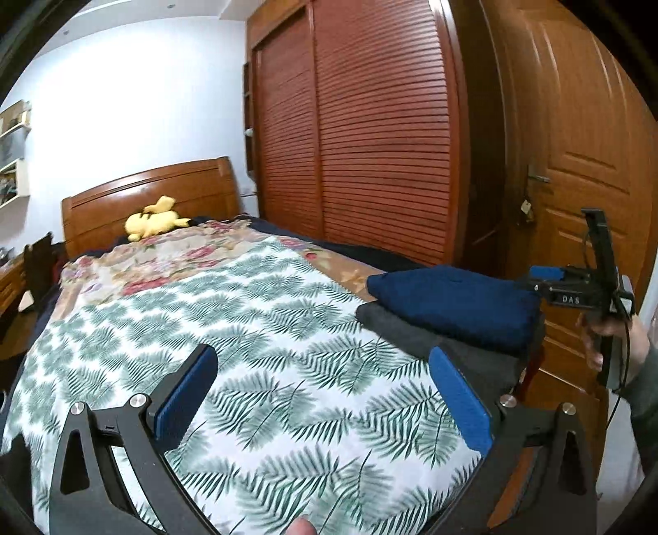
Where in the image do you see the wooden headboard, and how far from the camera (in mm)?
[152,198], 1418 mm

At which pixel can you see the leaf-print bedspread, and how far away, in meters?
(255, 329), 0.597 meters

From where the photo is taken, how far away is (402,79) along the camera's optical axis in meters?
0.605

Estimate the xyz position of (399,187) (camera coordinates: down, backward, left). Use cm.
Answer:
(-31.0, -79.8, -25.7)

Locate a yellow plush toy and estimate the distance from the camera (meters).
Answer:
[154,218], 1.340 meters

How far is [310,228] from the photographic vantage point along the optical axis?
1.298 metres

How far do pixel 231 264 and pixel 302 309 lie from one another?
1.509 feet

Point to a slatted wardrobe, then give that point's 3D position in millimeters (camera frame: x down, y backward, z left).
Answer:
[370,136], at (-516, -809, -172)

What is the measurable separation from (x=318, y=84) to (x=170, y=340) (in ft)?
3.777

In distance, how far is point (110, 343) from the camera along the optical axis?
0.511 meters

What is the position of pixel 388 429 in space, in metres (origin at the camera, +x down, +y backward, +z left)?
(0.229, -0.330, -0.099)

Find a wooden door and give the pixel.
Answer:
(584,173)

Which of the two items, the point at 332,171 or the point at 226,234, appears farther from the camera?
the point at 226,234

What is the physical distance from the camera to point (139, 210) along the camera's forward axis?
4.497 ft

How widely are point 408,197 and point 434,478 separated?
775mm

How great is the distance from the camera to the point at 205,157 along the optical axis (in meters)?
1.644

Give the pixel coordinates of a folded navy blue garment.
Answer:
[457, 305]

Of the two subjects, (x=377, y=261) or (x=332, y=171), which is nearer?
(x=377, y=261)

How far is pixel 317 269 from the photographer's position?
824 mm

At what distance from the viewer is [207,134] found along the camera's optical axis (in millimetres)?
1578

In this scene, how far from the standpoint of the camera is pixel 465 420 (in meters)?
0.075

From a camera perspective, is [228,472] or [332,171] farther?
[332,171]

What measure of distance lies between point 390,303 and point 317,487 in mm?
369
